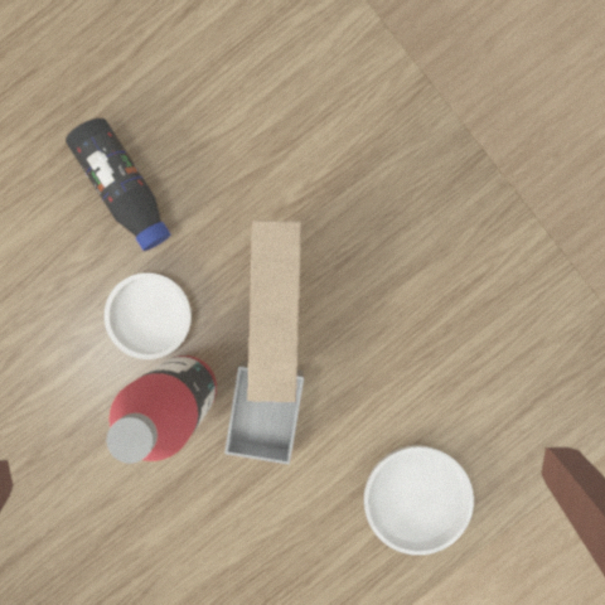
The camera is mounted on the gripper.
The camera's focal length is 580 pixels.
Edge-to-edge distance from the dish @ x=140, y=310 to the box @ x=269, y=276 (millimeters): 70
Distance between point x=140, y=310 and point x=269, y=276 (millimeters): 236
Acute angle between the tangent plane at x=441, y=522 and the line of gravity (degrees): 89
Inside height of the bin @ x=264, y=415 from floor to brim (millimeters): 39
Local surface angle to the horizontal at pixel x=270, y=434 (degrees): 0
